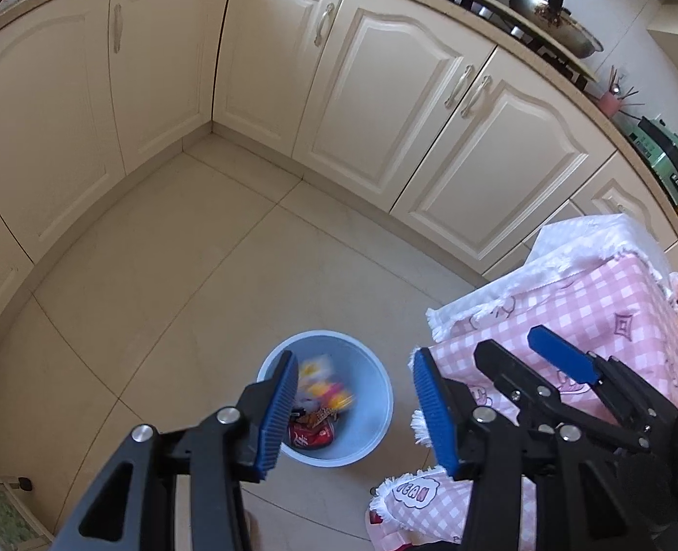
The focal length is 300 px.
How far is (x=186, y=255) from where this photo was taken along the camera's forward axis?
0.797 meters

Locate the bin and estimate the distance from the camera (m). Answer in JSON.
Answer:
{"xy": [382, 395], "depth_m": 0.525}

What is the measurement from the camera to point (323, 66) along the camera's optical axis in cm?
70.7

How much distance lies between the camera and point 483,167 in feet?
2.380

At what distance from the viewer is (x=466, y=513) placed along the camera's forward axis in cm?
23.9

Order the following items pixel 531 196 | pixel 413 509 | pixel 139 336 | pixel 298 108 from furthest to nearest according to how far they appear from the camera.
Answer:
1. pixel 298 108
2. pixel 531 196
3. pixel 139 336
4. pixel 413 509

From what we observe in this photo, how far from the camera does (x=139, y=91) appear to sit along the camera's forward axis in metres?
0.609

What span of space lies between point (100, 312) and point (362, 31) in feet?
3.312

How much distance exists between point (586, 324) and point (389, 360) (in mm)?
659

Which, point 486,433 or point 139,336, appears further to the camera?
point 139,336

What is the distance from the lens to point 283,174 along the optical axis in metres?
1.069

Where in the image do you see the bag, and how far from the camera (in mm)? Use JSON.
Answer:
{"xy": [324, 386], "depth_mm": 629}

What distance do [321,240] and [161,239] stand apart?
507 mm

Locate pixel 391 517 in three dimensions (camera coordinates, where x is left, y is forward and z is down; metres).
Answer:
(-0.074, 0.338, 0.361)

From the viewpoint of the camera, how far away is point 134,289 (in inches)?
27.37

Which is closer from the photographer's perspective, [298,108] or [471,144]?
[471,144]

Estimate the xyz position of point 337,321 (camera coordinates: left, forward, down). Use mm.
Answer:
(4, 842, 128)

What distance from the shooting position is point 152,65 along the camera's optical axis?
1.894ft

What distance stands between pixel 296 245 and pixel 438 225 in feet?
1.512
